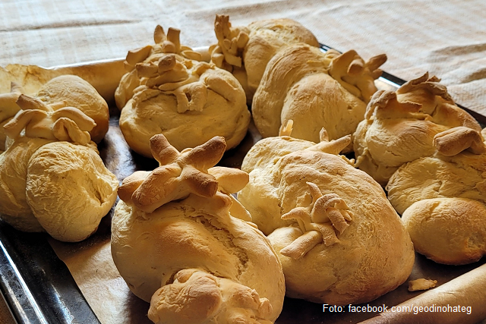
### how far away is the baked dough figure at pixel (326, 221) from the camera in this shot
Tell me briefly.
Roughly 55.1 centimetres from the viewpoint.

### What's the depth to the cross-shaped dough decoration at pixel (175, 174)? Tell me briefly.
Roughly 52.4 centimetres from the viewpoint.

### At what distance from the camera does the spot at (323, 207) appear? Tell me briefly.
54.5 centimetres or so.

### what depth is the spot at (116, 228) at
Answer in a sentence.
It's roughly 54.1 centimetres from the lens.

